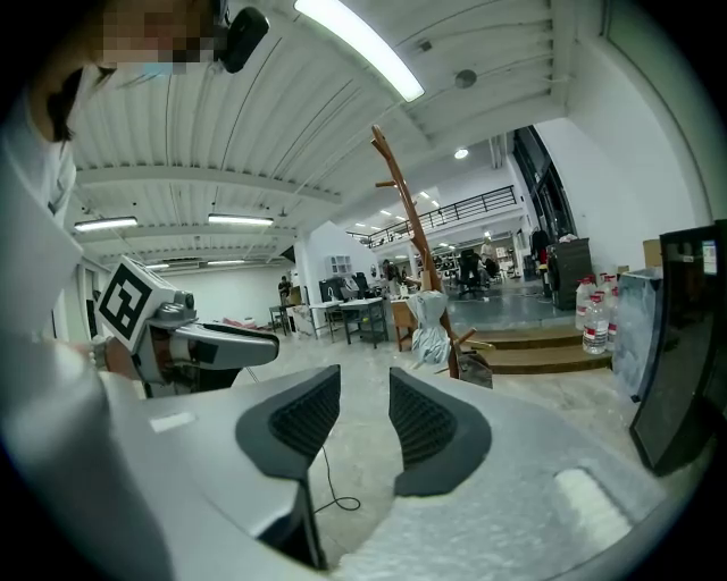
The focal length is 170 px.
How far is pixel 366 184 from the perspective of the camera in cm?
264.0

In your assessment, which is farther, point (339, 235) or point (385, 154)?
point (339, 235)

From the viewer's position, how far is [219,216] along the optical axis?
223.3cm

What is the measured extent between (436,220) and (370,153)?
17.463 feet

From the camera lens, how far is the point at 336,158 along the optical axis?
2015mm

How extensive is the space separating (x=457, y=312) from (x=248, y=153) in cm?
382.5

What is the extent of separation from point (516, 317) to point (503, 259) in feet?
16.304

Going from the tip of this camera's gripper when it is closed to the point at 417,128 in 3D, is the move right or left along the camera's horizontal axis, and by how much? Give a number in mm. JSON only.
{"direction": "right", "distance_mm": 600}

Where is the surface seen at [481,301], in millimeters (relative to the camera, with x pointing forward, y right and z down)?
(3065, 2345, 311)

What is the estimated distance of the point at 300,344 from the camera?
355.1cm

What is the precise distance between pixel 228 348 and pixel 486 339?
2.188 m

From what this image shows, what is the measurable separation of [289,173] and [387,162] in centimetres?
228.7

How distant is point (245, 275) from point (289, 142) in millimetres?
4794

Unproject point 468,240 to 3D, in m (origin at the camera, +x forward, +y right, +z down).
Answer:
(5.994, 4.060, -1.789)

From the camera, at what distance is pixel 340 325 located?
4.061 metres

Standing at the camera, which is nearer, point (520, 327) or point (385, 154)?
point (385, 154)

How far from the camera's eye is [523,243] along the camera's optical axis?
15.374 feet

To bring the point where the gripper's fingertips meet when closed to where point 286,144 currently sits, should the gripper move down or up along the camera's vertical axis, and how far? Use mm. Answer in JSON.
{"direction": "up", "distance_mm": 1713}

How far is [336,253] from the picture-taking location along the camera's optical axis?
5.315 metres

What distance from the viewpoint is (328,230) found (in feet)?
16.834

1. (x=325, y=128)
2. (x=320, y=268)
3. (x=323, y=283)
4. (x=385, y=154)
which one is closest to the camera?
(x=385, y=154)

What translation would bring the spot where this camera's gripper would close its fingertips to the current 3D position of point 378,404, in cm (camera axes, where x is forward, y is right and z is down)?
(121.5, 13.4, 98.2)

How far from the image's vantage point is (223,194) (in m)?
2.097

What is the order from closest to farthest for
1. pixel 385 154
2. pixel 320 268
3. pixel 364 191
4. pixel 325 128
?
1. pixel 385 154
2. pixel 325 128
3. pixel 364 191
4. pixel 320 268

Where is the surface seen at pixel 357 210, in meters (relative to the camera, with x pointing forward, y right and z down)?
(5.293, -0.227, -2.440)

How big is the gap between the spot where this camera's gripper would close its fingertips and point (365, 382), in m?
1.888
